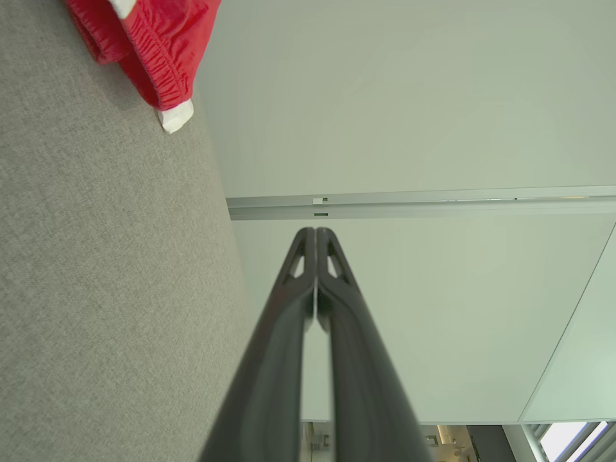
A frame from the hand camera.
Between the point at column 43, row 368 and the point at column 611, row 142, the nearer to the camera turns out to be the point at column 43, row 368.
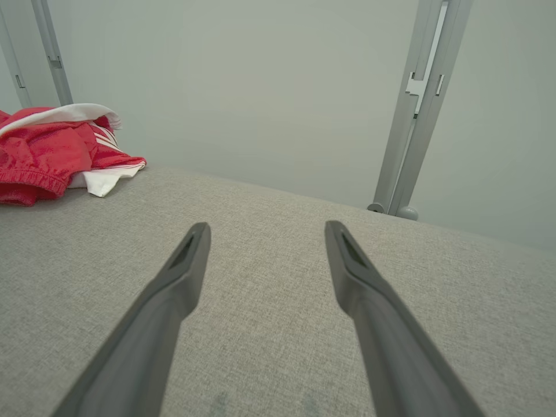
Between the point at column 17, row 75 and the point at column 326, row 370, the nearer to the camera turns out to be the point at column 326, row 370.
